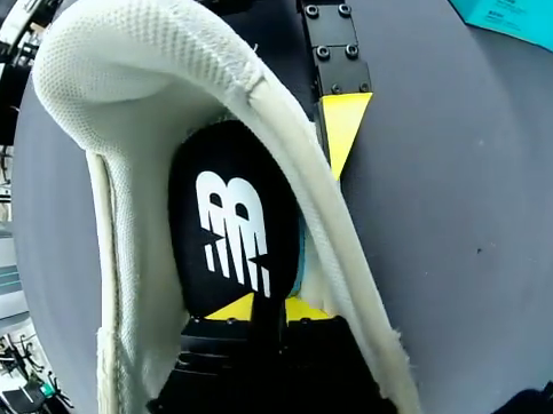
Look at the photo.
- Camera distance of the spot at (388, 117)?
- Roughly 0.121 m.
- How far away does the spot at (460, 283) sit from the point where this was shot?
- Roughly 0.111 m.
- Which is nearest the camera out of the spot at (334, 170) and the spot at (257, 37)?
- The spot at (334, 170).
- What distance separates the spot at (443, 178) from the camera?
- Roughly 0.114 m.
